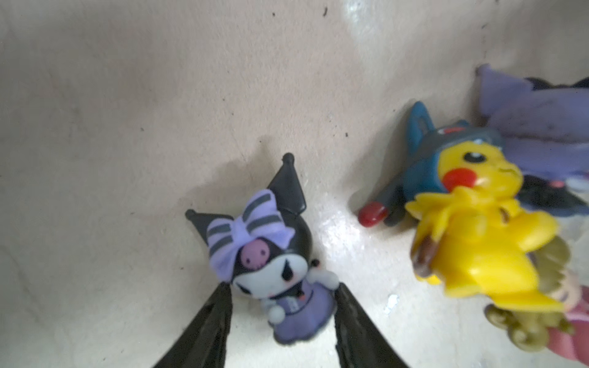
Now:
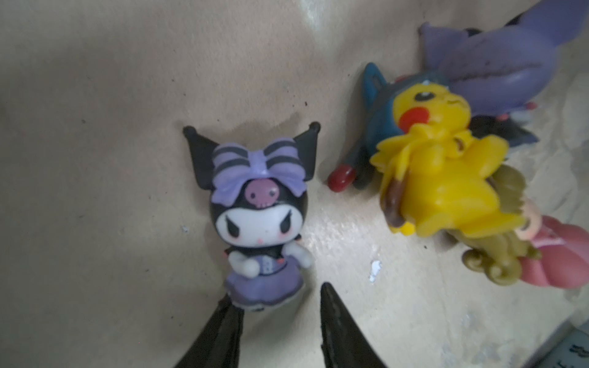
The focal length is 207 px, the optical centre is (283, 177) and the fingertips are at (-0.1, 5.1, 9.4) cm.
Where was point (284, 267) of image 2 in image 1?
[310, 298]
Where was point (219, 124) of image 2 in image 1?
[261, 145]
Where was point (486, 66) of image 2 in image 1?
[548, 130]
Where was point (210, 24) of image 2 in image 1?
[264, 49]
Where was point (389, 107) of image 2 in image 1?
[434, 160]
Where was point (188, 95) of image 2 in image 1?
[236, 114]
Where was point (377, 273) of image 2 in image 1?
[393, 307]
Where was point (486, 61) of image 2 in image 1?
[550, 125]
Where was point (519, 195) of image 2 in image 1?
[561, 268]
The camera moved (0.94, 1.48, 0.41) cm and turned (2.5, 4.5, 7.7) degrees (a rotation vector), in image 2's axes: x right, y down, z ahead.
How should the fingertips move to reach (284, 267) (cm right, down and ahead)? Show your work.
Same point in image 1: (310, 298)
Lens distortion: small, but non-square pixels can throw off triangulation
Estimated depth: about 7.7 cm
Right of the camera: about 0.1 cm
Down from the camera: about 3.1 cm
Offset = (right, down, depth) - fingertips = (0.1, 3.1, 7.7) - (-0.1, 5.1, 9.4) = (0.2, -2.0, -1.7) cm
Between the fingers? no
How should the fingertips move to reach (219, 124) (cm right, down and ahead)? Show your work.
Same point in image 1: (261, 145)
Lens distortion: small
Without the rotation = (261, 145) rotated by (-2.5, -4.5, -7.7) degrees = (241, 158)
Disparity in y = 158 - 124 = 34 px
Pixels from centre = 158 - 177 = -19 px
Depth = (focal length * move down - pixels from centre * move ahead) / disparity = (207 * 1.48 - (-19) * 0.41) / 34 = (306.36 - (-7.79)) / 34 = 314.15 / 34 = 9.2 cm
Right of the camera: about -2.8 cm
Down from the camera: about -2.2 cm
Offset = (right, down, depth) - fingertips = (-2.8, -2.2, 9.2) - (-0.1, 5.1, 9.4) = (-2.7, -7.3, -0.2) cm
Between the fingers? no
